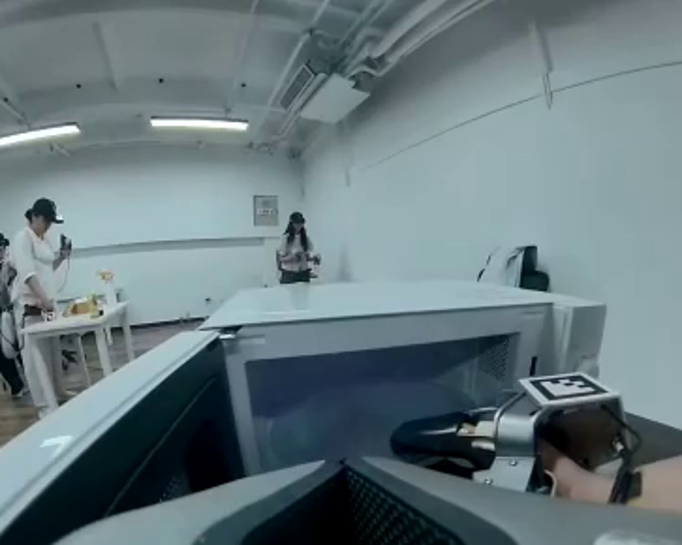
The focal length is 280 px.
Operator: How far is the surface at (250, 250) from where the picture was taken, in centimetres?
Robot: 513.4
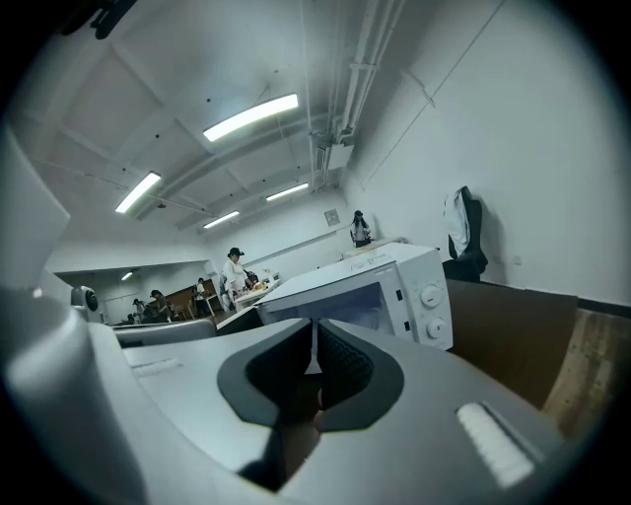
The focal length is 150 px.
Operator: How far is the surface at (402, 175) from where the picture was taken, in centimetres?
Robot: 206.7
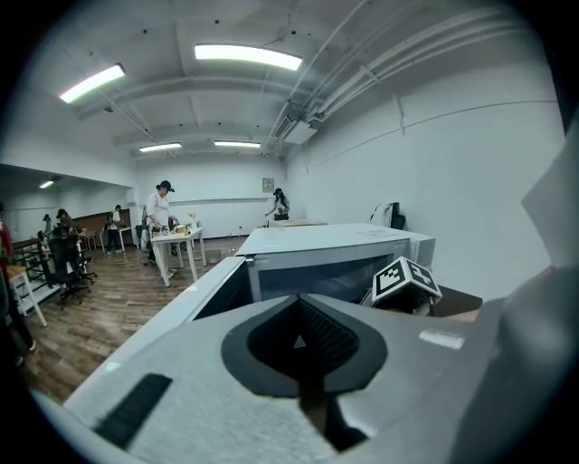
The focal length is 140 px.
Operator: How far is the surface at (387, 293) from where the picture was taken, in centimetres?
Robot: 16.0
